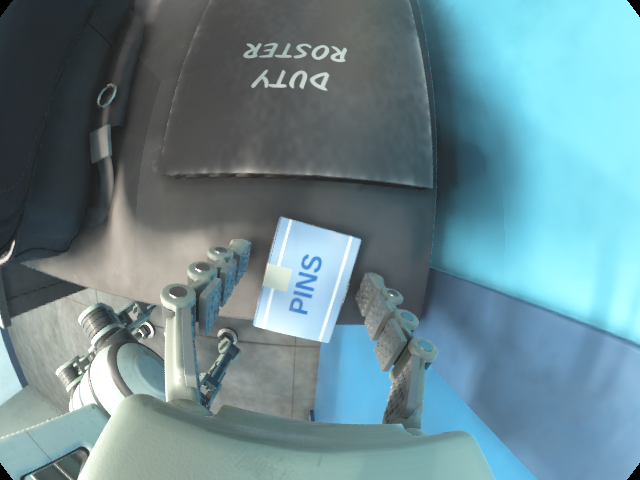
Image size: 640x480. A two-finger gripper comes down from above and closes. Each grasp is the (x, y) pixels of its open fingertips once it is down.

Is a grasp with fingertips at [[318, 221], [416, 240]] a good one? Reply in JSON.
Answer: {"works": false, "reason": "finger_hits_object"}

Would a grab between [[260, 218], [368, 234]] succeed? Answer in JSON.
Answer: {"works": true}

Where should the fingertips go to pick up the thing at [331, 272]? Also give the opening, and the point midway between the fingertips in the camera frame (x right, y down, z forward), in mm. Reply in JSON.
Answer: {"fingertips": [[254, 261], [353, 286]], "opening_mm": 73, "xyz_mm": [-11, 24, 164]}

